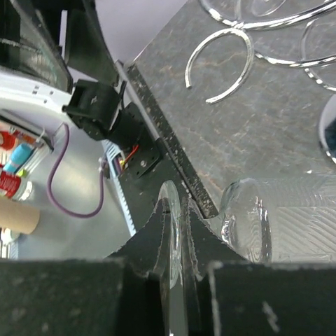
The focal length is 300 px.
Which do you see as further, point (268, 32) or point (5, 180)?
point (5, 180)

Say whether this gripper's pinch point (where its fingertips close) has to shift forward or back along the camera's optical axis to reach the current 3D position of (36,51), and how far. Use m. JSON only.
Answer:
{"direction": "forward", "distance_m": 0.101}

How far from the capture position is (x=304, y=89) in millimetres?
400

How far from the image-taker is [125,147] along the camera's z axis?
580mm

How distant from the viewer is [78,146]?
766 millimetres

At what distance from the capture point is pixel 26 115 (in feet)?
2.725

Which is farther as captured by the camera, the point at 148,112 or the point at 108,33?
the point at 108,33

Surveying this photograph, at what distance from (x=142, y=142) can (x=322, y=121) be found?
322 millimetres

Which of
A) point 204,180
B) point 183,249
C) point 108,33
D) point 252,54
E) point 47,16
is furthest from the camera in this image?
point 108,33

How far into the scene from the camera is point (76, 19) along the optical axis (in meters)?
0.294

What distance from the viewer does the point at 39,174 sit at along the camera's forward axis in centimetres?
84.6

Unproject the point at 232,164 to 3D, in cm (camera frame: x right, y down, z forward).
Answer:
(9.2, -0.5, 43.1)

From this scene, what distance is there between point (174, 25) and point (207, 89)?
26.1 centimetres

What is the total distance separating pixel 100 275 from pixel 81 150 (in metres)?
0.744

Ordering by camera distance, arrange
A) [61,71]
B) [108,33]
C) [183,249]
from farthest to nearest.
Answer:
[108,33] > [61,71] > [183,249]

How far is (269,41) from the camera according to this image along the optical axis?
1.569 feet

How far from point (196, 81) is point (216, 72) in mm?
42

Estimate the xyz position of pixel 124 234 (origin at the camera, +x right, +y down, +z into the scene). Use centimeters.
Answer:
(-7.4, 11.6, 52.9)

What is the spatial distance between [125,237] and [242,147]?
245 millimetres

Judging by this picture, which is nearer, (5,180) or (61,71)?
(61,71)

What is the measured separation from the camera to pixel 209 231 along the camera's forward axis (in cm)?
9.8

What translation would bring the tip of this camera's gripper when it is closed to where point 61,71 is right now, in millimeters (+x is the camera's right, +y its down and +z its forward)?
(-90, -95, 95)

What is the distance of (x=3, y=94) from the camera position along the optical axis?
52.3 cm

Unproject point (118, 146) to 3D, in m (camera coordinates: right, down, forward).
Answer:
(-0.094, -0.041, 0.585)

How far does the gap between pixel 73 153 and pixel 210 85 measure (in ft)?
1.325

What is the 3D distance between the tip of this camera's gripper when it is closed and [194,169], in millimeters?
329

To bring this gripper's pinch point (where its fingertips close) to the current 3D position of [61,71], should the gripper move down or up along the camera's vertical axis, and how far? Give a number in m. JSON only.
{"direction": "up", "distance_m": 0.095}
